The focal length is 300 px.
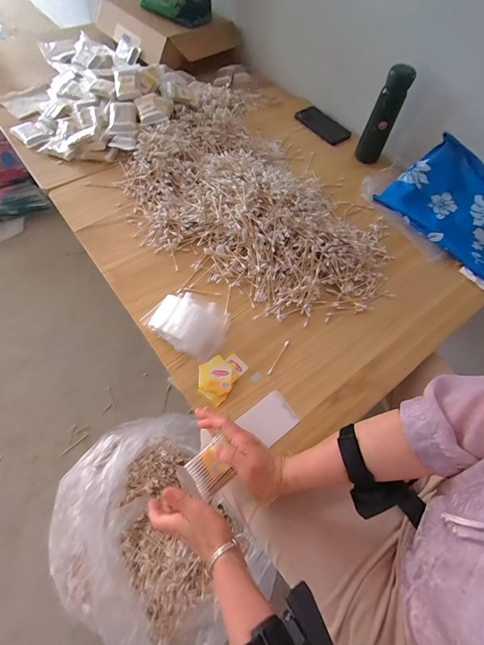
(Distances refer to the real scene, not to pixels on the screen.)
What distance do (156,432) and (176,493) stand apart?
1.506 ft

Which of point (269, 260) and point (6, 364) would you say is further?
point (6, 364)

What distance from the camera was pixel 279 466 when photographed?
386mm

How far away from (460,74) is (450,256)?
0.27 meters

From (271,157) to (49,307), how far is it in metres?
0.91

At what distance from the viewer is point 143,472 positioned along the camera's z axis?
734 mm

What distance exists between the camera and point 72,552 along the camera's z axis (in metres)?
0.67

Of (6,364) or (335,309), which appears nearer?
(335,309)

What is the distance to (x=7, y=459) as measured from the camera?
843 millimetres

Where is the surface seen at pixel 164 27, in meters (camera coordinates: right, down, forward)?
(-0.213, -0.809, 0.824)

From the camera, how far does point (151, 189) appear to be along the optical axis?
0.64 metres

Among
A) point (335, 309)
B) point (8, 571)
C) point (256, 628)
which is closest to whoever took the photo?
point (256, 628)

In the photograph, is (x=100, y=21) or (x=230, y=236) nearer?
(x=230, y=236)

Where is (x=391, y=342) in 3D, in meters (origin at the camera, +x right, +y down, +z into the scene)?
(0.265, 0.036, 0.531)

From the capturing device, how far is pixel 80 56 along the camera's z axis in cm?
81.5

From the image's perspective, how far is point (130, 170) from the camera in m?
0.66

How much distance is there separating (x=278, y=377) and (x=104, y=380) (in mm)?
669

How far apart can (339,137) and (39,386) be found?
1047 mm

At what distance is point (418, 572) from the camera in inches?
10.17

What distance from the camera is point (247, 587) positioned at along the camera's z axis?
323 mm

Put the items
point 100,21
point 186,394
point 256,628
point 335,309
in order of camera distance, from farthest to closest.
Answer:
point 100,21, point 335,309, point 186,394, point 256,628

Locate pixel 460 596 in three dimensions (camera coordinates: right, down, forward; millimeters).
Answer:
(148, 186, 204)

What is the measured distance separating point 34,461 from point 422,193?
116.2 cm
